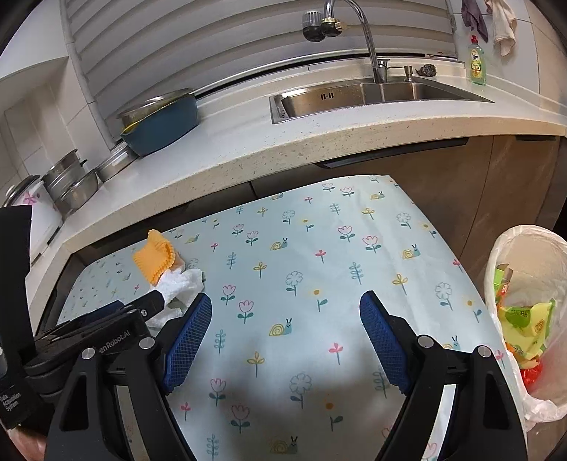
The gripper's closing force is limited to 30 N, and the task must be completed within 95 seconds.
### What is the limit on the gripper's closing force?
The gripper's closing force is limited to 30 N.

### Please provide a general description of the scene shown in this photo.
The photo shows a kitchen in which a black gripper extends over a table with a light, patterned covering, where crumpled orange and white items lie on the left. Behind the table, a curved pale counter holds metal cookware and a sink with a tall faucet. A bin lined with a whitish bag, containing colourful wrappers, stands on the right.

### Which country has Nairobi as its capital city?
Nairobi is the capital city of Kenya.

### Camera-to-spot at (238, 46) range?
62.9 cm

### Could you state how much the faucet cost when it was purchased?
I cannot tell the price of the faucet from a photo.

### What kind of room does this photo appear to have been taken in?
The photo appears to have been taken in a kitchen.

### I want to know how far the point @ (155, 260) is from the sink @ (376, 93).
80.5 cm

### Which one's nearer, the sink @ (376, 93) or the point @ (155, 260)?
The point @ (155, 260)

